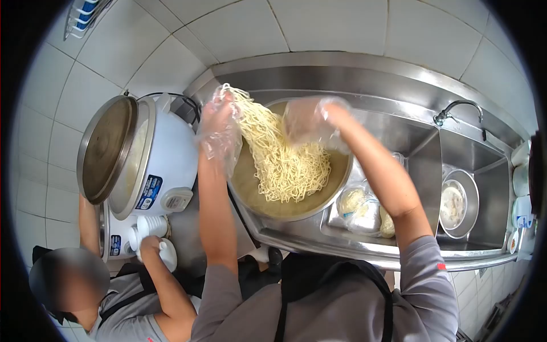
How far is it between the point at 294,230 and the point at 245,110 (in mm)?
475

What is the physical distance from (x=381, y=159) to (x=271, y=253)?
126.5 centimetres

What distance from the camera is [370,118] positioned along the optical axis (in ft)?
2.64

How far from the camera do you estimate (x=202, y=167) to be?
0.867 ft

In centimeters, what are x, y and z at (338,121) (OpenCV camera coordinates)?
(8.6, -7.4, 22.4)

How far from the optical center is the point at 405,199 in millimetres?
210

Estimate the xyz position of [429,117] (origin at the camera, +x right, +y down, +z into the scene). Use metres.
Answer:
(0.562, -0.211, 0.427)

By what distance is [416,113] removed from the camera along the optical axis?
45.2 centimetres

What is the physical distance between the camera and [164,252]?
0.57m

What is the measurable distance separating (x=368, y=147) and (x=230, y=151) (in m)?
0.20

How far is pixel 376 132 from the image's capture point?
83.0 centimetres

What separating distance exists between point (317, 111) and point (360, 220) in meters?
0.71

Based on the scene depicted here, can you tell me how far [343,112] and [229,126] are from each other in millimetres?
168

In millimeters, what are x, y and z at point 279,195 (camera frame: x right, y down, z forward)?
(9, 63, 534)

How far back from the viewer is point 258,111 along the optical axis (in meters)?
0.33

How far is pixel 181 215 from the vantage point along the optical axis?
63.3 centimetres

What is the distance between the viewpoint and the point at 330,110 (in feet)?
0.75
